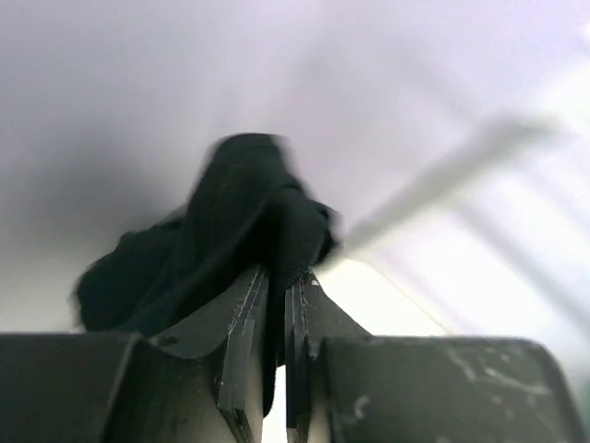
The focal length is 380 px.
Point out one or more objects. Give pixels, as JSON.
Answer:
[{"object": "t-shirt", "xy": [241, 216]}]

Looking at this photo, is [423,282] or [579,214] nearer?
[579,214]

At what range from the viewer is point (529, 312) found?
62.4 cm

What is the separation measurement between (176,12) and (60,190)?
139 mm

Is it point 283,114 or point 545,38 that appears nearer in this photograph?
point 545,38

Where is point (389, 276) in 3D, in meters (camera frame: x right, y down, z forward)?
(0.186, 0.109, 0.740)

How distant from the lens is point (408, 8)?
429 millimetres

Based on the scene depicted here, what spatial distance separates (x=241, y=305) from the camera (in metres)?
0.09

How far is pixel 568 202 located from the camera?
0.48 metres

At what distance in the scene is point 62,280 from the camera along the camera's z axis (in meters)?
0.35

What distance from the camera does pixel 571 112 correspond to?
0.41 metres

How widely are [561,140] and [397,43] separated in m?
0.22

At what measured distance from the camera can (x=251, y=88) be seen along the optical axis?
0.43m

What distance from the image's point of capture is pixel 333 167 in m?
0.65

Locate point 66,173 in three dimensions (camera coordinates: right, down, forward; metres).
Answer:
(-0.150, -0.031, 0.245)

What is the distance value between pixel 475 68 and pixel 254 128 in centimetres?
31.1

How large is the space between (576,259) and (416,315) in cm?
28.3

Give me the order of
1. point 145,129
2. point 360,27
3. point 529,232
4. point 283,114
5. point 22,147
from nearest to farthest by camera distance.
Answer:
point 22,147 < point 145,129 < point 360,27 < point 529,232 < point 283,114
